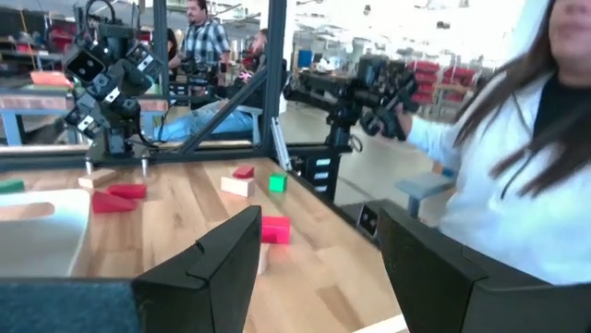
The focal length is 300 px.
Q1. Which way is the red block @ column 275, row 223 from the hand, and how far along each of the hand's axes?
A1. left by 0.044m, down by 0.172m, forward by 0.295m

